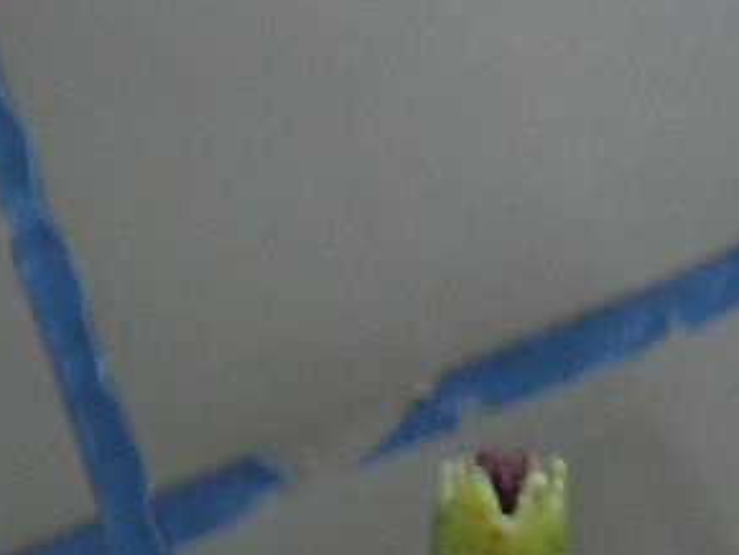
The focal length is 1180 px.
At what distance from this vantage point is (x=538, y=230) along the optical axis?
0.691 feet

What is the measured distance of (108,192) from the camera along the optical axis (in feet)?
0.721

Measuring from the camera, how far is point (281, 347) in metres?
0.213

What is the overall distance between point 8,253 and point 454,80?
0.089 metres

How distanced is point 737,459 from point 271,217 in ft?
0.302

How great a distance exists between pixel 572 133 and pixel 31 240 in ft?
0.334

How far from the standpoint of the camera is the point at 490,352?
0.209 metres

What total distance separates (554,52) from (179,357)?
8.8 centimetres

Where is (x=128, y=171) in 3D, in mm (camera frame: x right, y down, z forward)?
(-45, -20, 220)

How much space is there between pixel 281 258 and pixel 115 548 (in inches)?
2.31

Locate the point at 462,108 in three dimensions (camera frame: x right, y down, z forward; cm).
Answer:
(1.7, -3.1, 21.5)

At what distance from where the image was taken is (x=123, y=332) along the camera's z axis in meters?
0.216

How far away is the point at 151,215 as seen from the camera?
0.717ft

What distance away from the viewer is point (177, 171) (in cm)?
21.9

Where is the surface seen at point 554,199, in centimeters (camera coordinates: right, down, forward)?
(3.3, -1.4, 21.1)

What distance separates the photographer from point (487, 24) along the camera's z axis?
0.216m

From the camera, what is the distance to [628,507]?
0.203 meters
